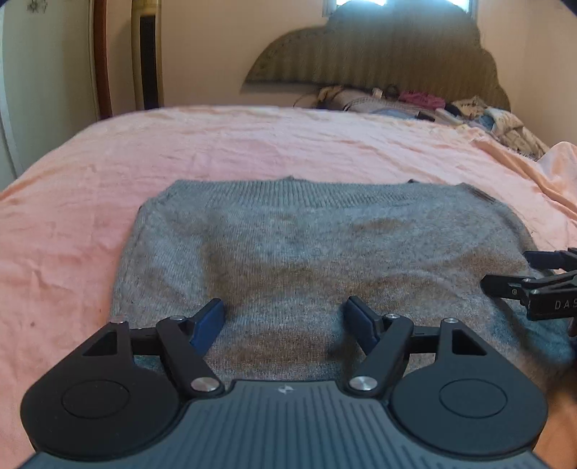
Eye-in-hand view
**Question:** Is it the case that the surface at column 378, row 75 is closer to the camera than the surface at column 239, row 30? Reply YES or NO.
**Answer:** NO

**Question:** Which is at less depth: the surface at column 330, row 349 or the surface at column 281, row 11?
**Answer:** The surface at column 330, row 349 is the nearer one.

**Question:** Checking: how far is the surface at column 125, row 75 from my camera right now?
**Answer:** That's 986 millimeters.

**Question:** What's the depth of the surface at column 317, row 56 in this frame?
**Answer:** 1107 millimeters, roughly.

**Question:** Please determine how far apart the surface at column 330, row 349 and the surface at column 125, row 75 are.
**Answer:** Looks like 1476 millimeters.

